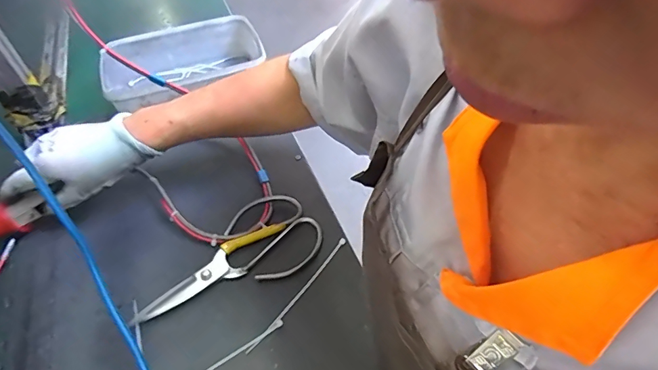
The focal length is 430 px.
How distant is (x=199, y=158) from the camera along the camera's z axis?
1.843 ft

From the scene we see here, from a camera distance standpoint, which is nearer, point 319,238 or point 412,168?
point 412,168

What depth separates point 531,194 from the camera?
18.3 centimetres

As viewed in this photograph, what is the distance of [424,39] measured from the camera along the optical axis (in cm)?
23.7

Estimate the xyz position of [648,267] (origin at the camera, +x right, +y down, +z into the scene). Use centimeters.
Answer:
(9.9, 2.6, 13.0)

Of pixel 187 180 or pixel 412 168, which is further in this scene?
pixel 187 180

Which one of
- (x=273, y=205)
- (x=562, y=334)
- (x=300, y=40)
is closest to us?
(x=562, y=334)

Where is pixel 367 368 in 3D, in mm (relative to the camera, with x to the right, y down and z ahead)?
(34, 159, 377)

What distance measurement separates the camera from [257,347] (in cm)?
40.3

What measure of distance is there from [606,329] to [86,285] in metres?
0.47

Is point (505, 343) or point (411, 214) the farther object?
point (411, 214)

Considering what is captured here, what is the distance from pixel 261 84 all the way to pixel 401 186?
0.24 metres

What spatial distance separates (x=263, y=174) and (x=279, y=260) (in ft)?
0.40

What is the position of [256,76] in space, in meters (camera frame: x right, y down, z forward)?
(-0.077, -0.116, 0.452)

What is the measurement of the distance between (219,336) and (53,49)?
0.69 meters

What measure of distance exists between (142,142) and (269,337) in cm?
23.2

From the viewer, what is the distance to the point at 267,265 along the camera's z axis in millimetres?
456

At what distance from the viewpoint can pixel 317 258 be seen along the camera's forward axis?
1.503ft

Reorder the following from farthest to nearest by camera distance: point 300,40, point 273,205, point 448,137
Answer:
point 300,40 > point 273,205 > point 448,137

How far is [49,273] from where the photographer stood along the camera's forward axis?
18.34 inches

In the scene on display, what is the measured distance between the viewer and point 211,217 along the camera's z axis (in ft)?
1.78

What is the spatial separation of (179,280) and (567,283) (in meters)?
0.39

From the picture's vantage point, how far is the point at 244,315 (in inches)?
16.68
